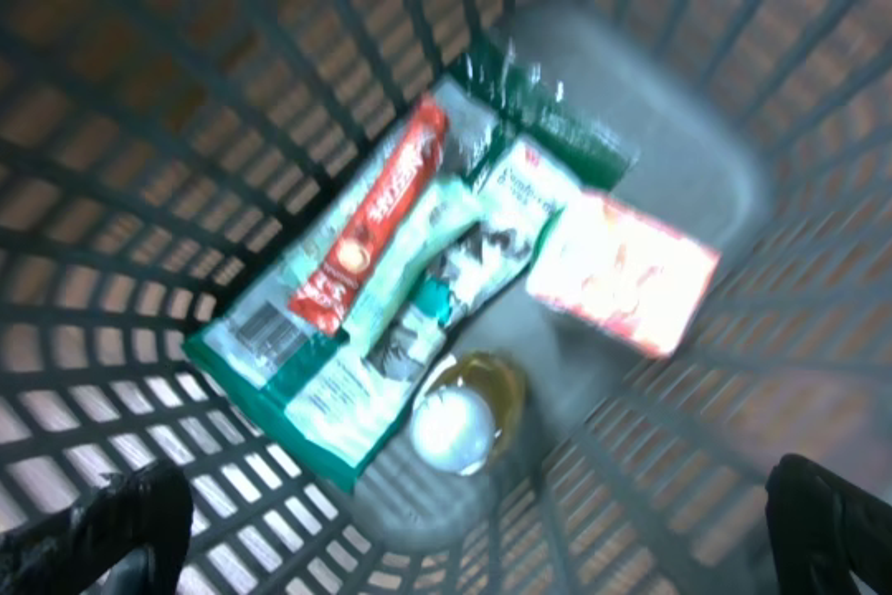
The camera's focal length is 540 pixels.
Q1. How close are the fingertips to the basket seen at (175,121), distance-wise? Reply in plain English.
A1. roughly 23.9cm

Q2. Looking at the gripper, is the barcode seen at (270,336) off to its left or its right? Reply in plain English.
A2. It's left for the barcode seen at (270,336).

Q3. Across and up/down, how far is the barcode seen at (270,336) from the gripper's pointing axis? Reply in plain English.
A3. Move 14.1cm left and 10.0cm down.

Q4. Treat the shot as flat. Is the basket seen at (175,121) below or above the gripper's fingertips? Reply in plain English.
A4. The basket seen at (175,121) appears above the gripper's fingertips in the shot.

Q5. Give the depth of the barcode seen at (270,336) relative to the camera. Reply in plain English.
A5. Estimated at 34.3cm.

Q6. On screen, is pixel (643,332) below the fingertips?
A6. No.

